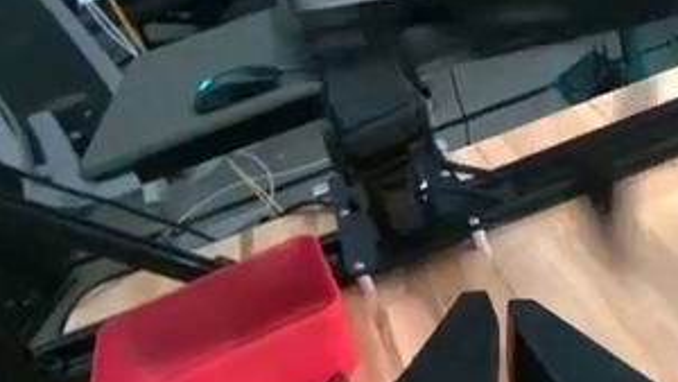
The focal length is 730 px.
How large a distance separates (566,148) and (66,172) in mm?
1816

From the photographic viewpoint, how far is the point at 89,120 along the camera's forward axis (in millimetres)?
2199

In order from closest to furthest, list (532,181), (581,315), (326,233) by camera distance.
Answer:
(581,315), (532,181), (326,233)

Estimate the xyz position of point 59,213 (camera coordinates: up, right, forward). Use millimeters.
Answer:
(-18, -216, 613)

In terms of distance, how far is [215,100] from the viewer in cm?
105.1

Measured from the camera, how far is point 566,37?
252 mm

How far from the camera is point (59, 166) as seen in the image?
7.318 feet

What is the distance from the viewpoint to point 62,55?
6.810 feet

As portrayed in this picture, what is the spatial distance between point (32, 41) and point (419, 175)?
1695 millimetres

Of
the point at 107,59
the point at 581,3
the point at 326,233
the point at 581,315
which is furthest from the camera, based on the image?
the point at 107,59

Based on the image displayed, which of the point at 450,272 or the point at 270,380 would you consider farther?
the point at 450,272

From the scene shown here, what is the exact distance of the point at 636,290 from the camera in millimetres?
512

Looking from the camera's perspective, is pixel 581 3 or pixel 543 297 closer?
pixel 581 3

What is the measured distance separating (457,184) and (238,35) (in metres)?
0.85

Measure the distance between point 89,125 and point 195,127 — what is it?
128.6 centimetres

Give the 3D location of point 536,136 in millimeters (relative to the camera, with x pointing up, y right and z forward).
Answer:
(60, 221, 791)

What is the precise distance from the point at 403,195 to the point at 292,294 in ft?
0.42

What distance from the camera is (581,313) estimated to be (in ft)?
1.68

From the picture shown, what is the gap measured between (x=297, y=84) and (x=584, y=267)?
573mm

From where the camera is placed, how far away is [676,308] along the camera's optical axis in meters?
0.48

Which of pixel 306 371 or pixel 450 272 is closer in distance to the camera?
pixel 306 371

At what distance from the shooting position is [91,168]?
1.05 m

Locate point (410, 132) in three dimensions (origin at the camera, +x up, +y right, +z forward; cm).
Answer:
(4.8, 6.1, 60.3)
